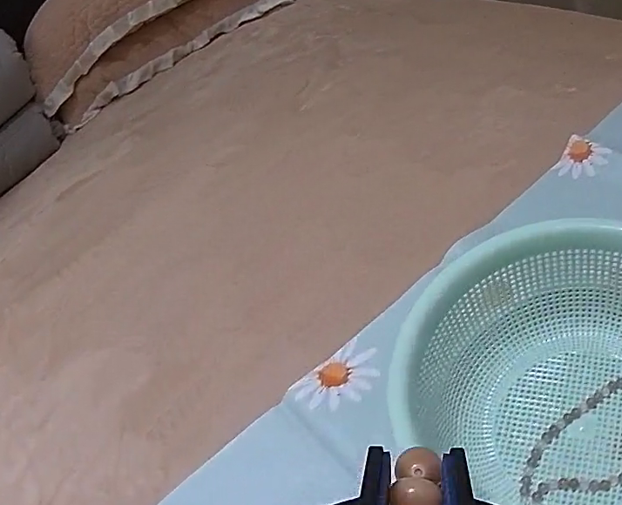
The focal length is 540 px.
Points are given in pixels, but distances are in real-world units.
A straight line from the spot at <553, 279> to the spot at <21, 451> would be four hundred ninety-six millimetres long.
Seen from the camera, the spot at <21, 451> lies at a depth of four hundred fifty-one millimetres.
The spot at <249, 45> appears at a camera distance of one thousand eighty millimetres.
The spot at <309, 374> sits three hundred eighty millimetres from the camera.
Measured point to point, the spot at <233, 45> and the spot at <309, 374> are nine hundred fifty millimetres apart.
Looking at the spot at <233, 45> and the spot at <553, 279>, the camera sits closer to the spot at <553, 279>.
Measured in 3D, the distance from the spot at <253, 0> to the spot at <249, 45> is two hundred forty millimetres.
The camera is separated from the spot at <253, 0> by one thousand two hundred twenty-nine millimetres.
